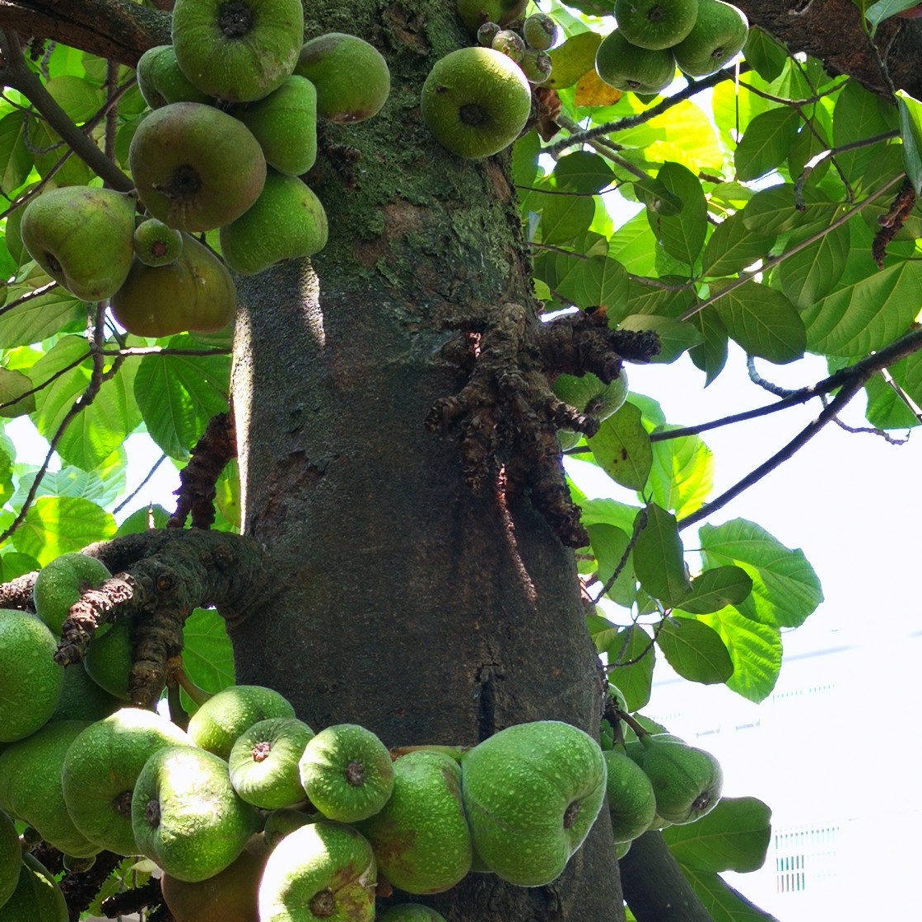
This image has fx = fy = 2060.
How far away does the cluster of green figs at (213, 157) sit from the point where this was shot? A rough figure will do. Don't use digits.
sixty-three centimetres
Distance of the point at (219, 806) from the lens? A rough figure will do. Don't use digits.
fifty-seven centimetres
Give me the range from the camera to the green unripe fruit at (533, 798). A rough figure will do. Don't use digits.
fifty-six centimetres
